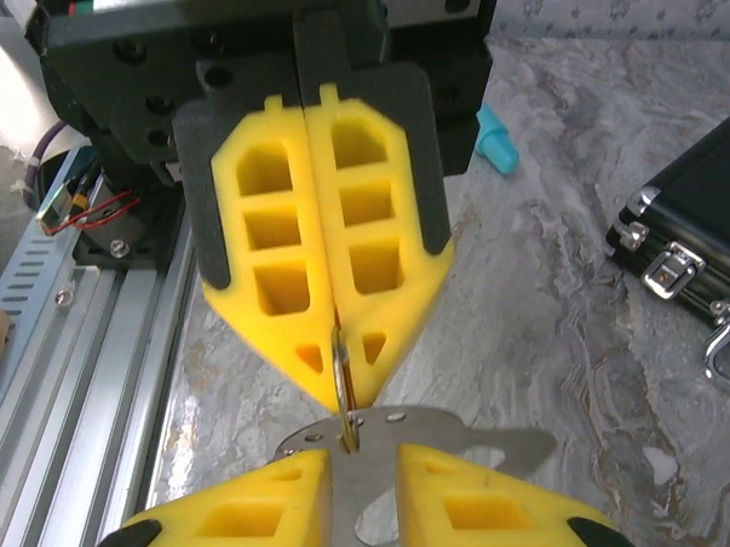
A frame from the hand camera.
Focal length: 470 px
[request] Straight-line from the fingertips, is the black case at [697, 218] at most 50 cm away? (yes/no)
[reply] yes
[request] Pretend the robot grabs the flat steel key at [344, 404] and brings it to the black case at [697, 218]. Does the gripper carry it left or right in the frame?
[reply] right
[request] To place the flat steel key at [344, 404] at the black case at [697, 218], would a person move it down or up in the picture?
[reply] up
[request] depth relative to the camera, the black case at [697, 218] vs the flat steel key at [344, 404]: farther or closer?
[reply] farther
